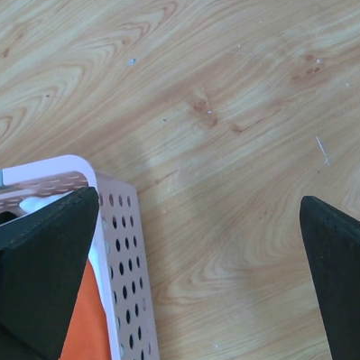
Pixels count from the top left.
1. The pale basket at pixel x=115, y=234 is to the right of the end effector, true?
no
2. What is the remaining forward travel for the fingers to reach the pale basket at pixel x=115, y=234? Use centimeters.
2.4
